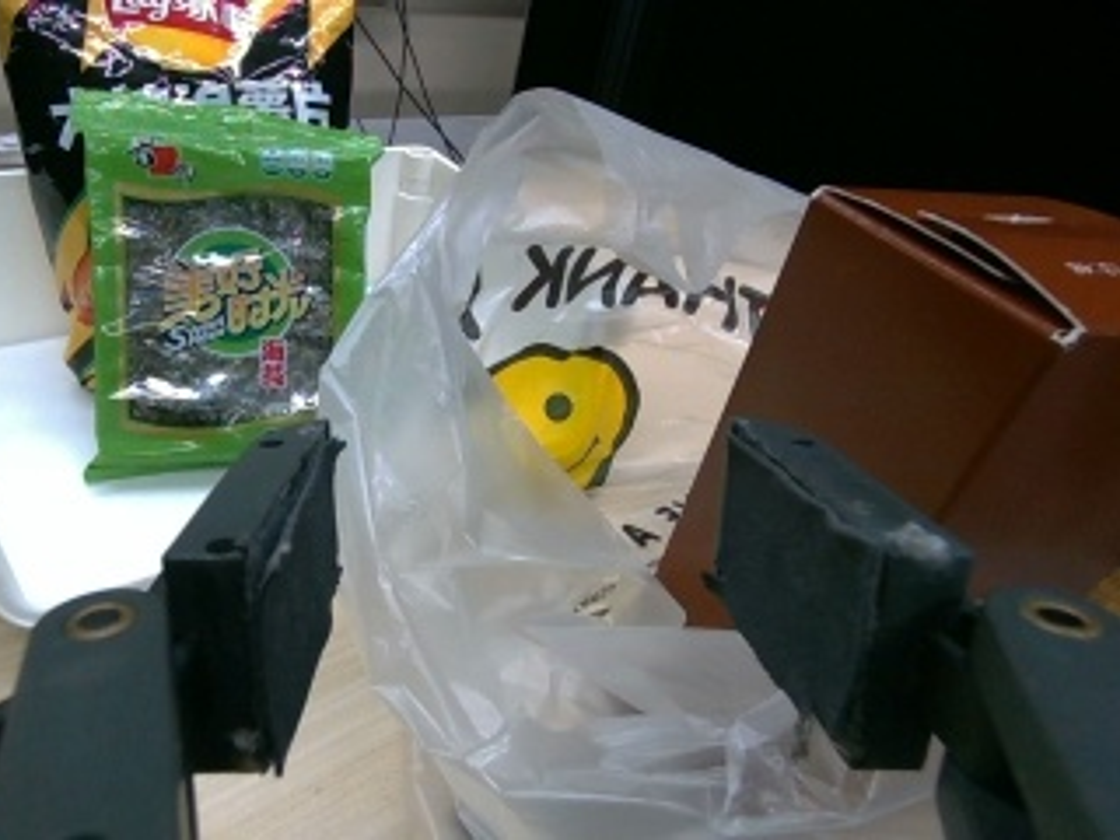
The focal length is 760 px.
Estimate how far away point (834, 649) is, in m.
0.07
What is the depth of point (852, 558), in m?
0.07
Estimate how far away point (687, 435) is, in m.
0.36
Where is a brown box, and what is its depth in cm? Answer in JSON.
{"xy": [981, 348], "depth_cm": 9.9}
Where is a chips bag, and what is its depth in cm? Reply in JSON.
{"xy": [229, 187], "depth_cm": 29.1}
